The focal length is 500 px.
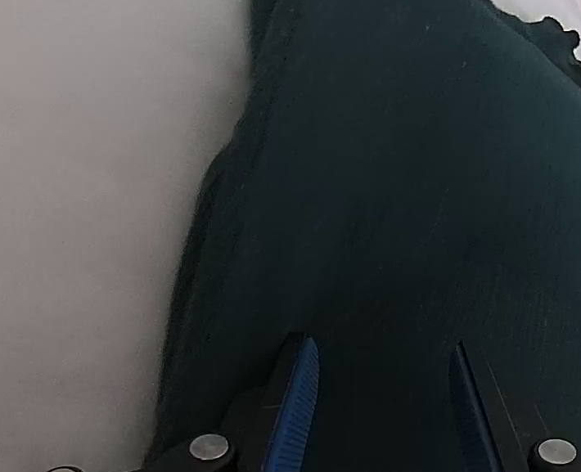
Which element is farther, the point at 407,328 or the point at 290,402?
the point at 407,328

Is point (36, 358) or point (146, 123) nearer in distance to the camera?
point (36, 358)

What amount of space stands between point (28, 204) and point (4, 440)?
55 millimetres

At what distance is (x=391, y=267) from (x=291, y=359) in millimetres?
53

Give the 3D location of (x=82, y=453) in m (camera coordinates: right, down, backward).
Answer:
(-0.045, 0.044, -0.092)

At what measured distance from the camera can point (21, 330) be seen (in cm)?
9.8

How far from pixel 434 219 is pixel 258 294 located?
6.7 centimetres

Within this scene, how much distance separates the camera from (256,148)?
14.3 cm

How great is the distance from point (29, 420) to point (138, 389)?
0.085 feet

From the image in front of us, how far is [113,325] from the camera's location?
10.9cm

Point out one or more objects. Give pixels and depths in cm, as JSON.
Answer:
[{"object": "dark green garment", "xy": [462, 190], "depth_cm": 16.9}]

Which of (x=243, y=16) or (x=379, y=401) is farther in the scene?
(x=243, y=16)

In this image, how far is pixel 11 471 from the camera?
82mm

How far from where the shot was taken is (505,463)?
71 mm

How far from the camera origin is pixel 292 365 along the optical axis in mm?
102

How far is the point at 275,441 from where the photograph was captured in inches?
3.08

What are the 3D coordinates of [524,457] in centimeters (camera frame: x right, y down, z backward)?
(3.7, 3.7, -7.2)

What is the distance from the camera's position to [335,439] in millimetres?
123
